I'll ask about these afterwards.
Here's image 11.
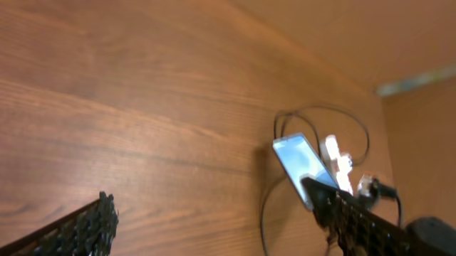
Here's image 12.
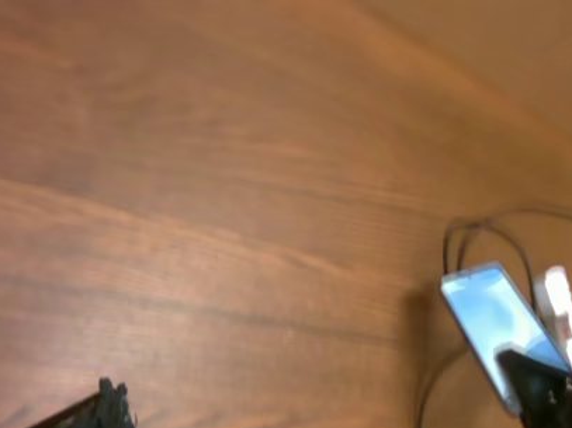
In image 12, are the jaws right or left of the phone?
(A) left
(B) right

A

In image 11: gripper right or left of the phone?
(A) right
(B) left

B

